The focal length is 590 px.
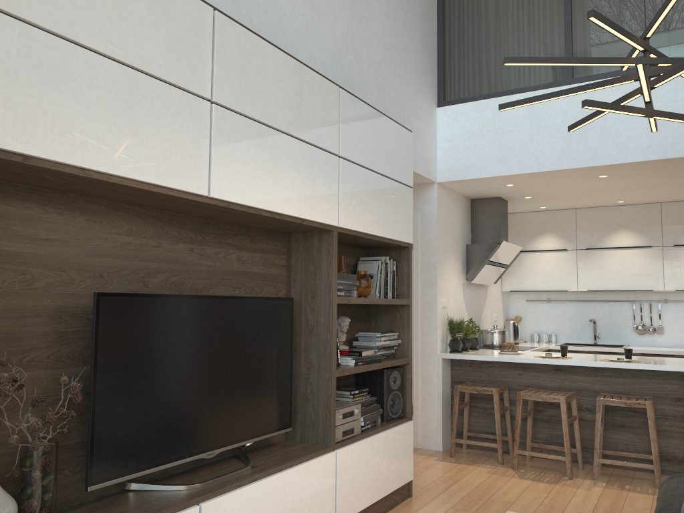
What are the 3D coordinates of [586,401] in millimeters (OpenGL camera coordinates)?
(2002, -1188, -4845)

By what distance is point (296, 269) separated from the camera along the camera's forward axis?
130 inches

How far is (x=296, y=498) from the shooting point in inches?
110

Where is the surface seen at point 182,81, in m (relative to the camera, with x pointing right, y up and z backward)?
(-0.61, 0.66, -2.25)

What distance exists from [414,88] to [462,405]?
2758mm

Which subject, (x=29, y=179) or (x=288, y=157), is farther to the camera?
(x=288, y=157)

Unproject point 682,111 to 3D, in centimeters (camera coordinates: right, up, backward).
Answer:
(256, 109, -446)

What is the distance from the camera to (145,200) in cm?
232

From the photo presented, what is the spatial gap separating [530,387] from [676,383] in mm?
1107

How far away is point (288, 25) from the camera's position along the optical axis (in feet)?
11.4

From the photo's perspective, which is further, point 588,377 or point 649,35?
point 588,377

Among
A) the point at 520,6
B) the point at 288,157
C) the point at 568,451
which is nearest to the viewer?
the point at 288,157

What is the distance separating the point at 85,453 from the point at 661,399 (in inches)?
165

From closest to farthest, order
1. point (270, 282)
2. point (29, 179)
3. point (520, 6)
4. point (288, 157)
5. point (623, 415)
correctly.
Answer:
1. point (29, 179)
2. point (288, 157)
3. point (270, 282)
4. point (623, 415)
5. point (520, 6)

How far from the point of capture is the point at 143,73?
2.11 meters

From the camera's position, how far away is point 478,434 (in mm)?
5209

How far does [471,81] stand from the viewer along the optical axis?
5375mm

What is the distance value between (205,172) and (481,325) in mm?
4702

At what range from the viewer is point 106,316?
2.15 meters

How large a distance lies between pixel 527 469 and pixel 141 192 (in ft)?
12.5

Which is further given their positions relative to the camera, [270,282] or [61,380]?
[270,282]

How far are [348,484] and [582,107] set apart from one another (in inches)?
87.9

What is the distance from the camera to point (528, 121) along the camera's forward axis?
5041mm
